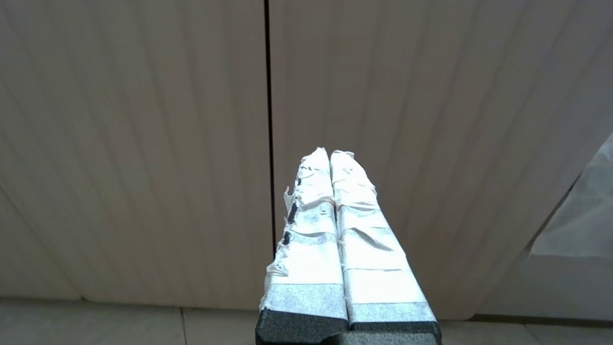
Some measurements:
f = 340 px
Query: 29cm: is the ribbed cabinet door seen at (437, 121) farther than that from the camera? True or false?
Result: True.
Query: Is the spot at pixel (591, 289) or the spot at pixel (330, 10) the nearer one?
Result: The spot at pixel (330, 10).
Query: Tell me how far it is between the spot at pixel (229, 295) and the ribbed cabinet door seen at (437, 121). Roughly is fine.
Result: 51cm.
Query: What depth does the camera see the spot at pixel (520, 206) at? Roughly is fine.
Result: 50cm.
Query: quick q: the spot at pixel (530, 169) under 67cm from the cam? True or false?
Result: True.
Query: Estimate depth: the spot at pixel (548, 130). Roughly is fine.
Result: 42cm.
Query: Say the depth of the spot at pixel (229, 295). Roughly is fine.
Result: 68cm.
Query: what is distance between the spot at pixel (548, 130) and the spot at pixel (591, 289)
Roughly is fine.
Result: 45cm.
